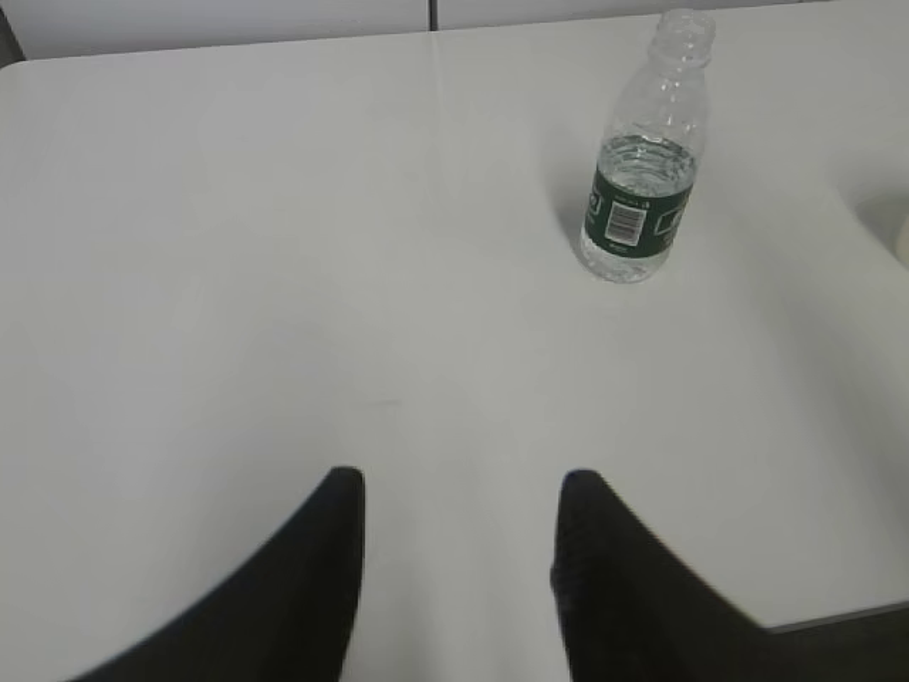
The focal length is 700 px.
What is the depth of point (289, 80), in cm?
62.5
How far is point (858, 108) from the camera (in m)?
0.567
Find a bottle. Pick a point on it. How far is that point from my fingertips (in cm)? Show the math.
Where the fingertips would meet: at (470, 524), depth ≈ 12.0 cm
Bottle: at (642, 171), depth ≈ 38.6 cm
Forward = object depth - fingertip depth = 38.6 - 12.0 = 26.6 cm
Right of the fingertips ≈ 10.1 cm
Down from the fingertips ≈ -11.6 cm
Total distance = √(forward² + right² + down²) = √(26.6² + 10.1² + (-11.6)²) = 30.7 cm
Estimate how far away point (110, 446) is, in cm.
38.2
